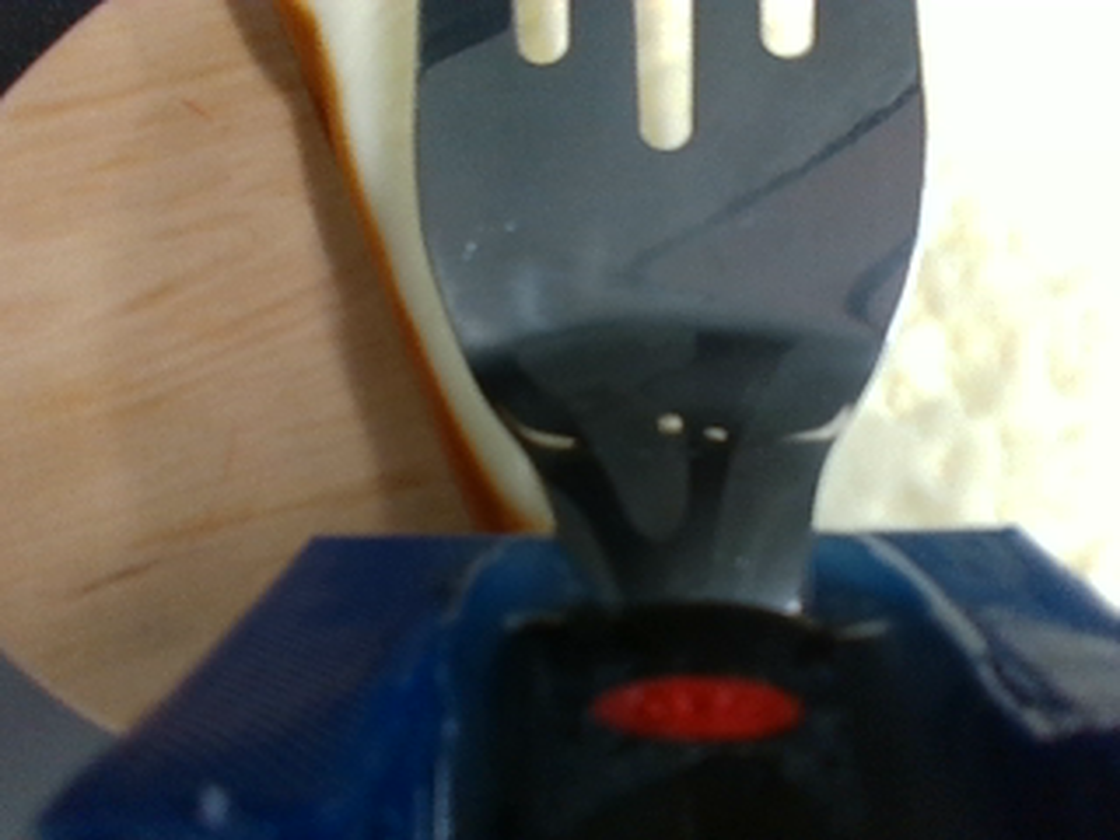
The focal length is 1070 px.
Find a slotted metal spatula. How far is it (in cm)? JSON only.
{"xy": [670, 316], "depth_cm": 9.6}
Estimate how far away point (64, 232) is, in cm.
13.0
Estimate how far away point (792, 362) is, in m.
0.096
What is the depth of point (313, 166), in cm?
13.3
